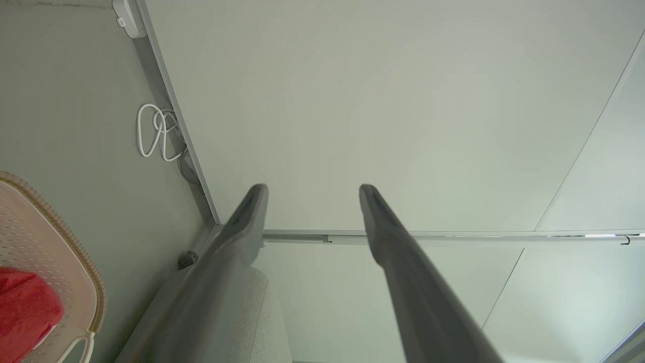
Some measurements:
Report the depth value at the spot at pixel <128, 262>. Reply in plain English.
The image puts the spot at pixel <128, 262> at a depth of 61.6 cm.

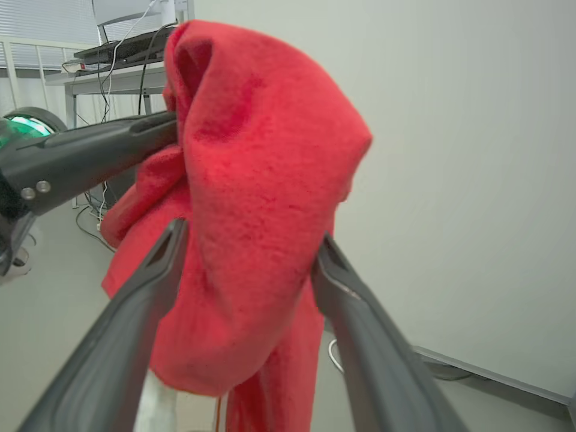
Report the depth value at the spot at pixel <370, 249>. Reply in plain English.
The image puts the spot at pixel <370, 249> at a depth of 73.4 cm.

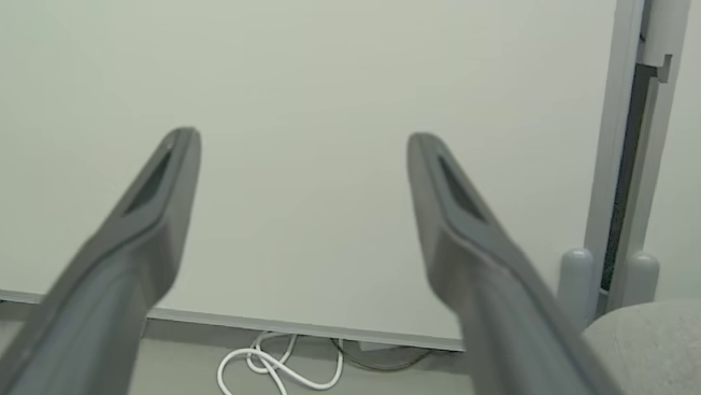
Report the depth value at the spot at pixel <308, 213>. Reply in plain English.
The image puts the spot at pixel <308, 213> at a depth of 77.1 cm.

